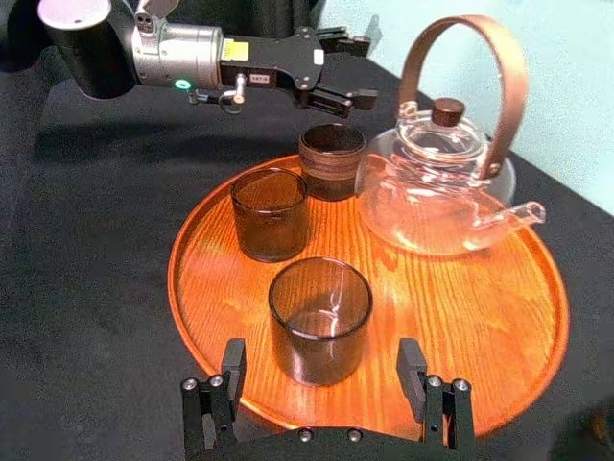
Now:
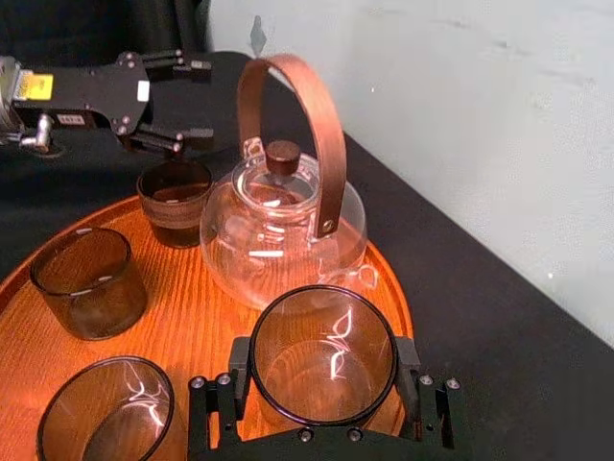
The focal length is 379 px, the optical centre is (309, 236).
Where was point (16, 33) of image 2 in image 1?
hidden
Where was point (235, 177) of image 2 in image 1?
[398, 130]
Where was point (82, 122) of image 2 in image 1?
[267, 81]
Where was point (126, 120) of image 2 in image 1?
[306, 79]
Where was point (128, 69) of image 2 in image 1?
[304, 40]
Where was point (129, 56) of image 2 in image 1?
[305, 29]
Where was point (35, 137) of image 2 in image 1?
[235, 90]
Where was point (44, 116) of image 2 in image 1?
[240, 74]
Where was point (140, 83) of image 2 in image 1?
[315, 50]
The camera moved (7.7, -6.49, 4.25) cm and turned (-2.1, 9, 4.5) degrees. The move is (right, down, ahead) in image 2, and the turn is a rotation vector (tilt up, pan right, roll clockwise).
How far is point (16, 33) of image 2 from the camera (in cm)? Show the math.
Match in image 1: hidden, so can't triangulate
Estimated depth ≈ 76.1 cm
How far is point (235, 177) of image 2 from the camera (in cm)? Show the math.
Match in image 1: (398, 130)
Lens distortion: small
Without the rotation = (398, 130) rotated by (2.1, -9, -4.5) degrees = (329, 113)
Parallax in x = 329 − 235 = 94 px
Pixels from centre = 329 − 309 = 20 px
Depth = (focal length × move right − pixels from centre × move ahead) / parallax = (379 × 7.7 − 20 × 4.25) / 94 = (2918.3 − 85) / 94 = 2833.3 / 94 = 30.1 cm
